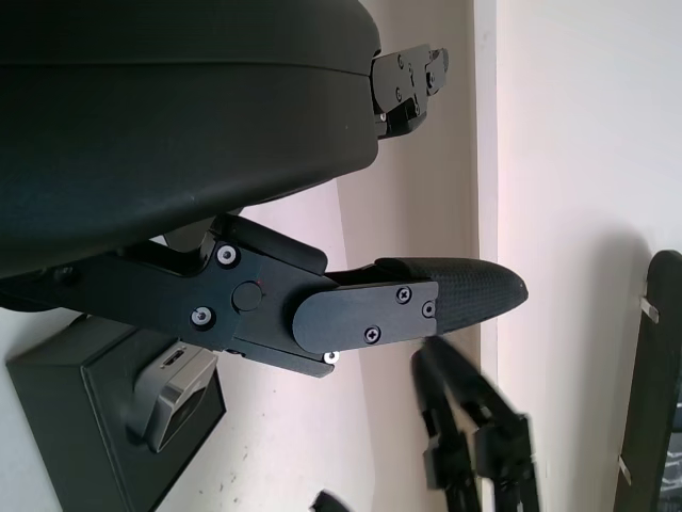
### Distance of the surface at column 427, row 25 from the lens, in cm? No need to be exact. Leave out the unit.
43

### Measure the surface at column 401, row 456 to the surface at column 129, row 442, straight line. I need it in cm. No need to be exact. Leave out the unit.
61

### Say the depth of the surface at column 401, row 456. I need it in cm. No need to be exact. Leave out the unit.
67

### Which one is more in the foreground, the surface at column 644, row 328 or the surface at column 129, row 442?
surface at column 129, row 442

### Estimate the distance between the camera and the surface at column 582, row 314. I need it in cm. No need to be exact. Leave out the unit.
54

### How far is the surface at column 648, row 426 from where the picture was taken, in cm? No need to be exact. Leave out the unit.
55

### camera to the surface at column 532, row 395 distance pls
I need it in cm. No need to be exact. Leave out the unit.
59

